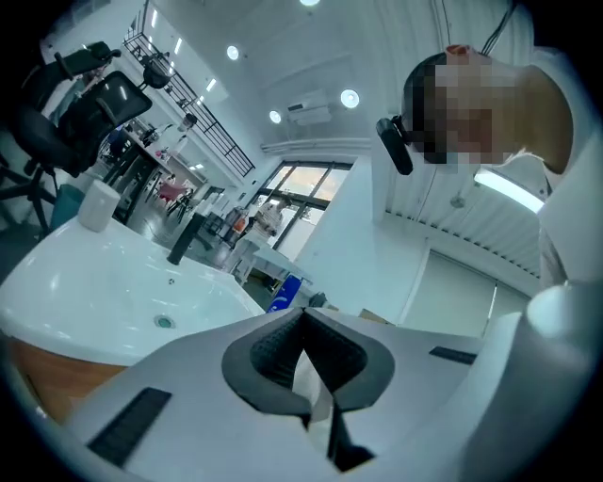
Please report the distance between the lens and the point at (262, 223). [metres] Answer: 2.51 meters
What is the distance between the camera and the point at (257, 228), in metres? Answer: 2.42 meters
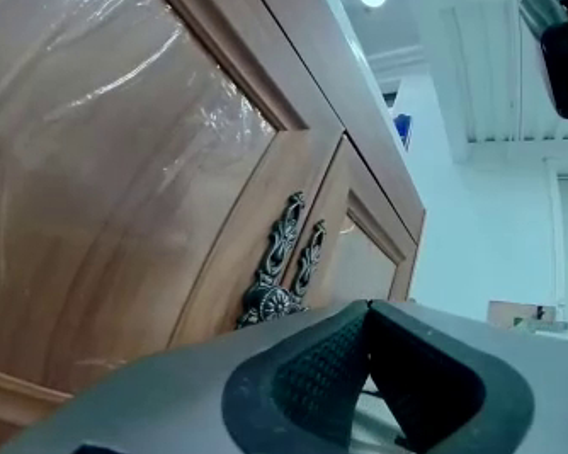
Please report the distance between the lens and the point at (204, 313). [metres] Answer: 0.14 meters
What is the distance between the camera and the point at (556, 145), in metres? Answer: 2.04 meters
